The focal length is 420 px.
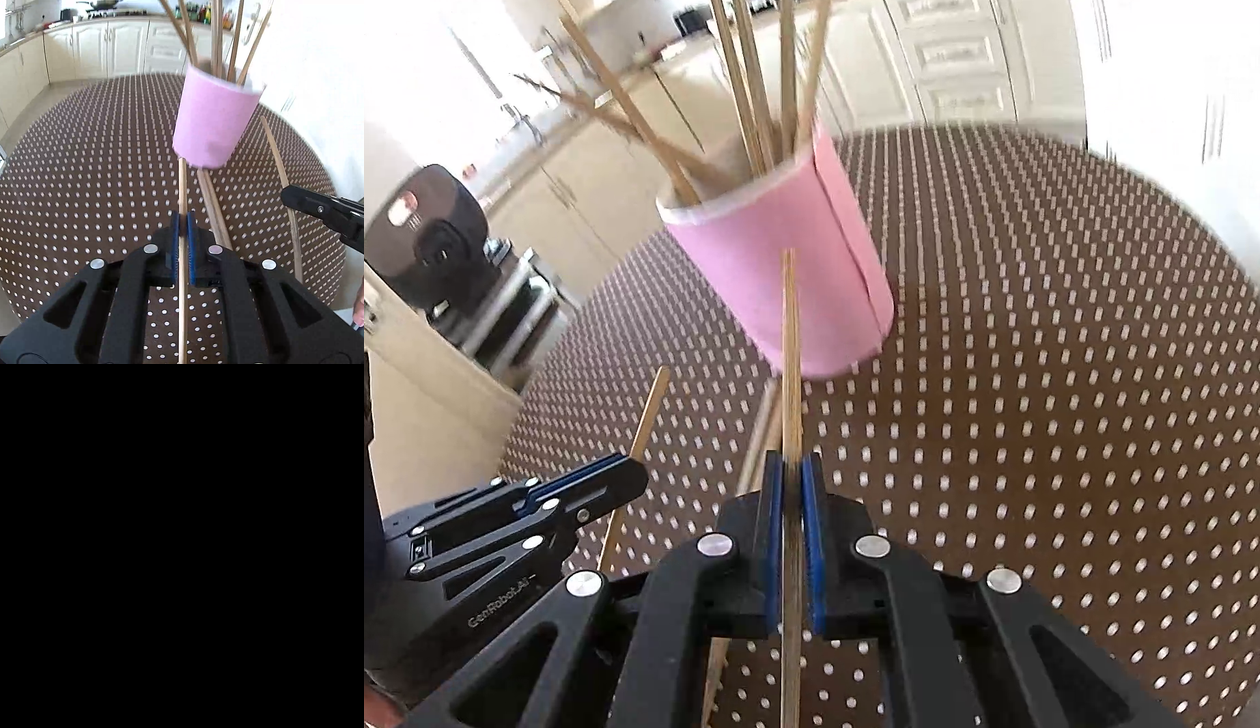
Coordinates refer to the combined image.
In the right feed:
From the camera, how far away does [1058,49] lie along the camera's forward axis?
98.3cm

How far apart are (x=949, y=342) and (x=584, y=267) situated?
63.39 inches

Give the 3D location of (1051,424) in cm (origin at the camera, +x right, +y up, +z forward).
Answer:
(10.1, -2.5, 15.8)

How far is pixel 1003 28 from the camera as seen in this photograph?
100.4 centimetres

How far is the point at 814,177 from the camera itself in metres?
0.15

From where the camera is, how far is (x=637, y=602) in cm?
6.7

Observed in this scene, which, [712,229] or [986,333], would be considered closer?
[712,229]

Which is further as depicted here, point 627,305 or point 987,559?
point 627,305

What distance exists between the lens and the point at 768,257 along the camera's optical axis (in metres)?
0.17

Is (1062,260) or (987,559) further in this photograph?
(1062,260)

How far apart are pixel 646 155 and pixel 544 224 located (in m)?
0.61

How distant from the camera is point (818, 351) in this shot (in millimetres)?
204

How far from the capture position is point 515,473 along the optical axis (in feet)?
0.91

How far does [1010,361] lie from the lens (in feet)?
0.59

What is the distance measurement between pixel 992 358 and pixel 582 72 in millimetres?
2580

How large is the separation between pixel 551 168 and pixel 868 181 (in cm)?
150.2

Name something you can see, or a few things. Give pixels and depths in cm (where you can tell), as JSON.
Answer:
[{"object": "black appliance", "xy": [429, 236]}, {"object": "round table", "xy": [1062, 392], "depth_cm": 16.1}, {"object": "pink cup", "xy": [745, 266], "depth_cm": 16.8}]

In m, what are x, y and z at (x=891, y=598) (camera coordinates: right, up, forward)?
(0.014, -0.041, 0.065)
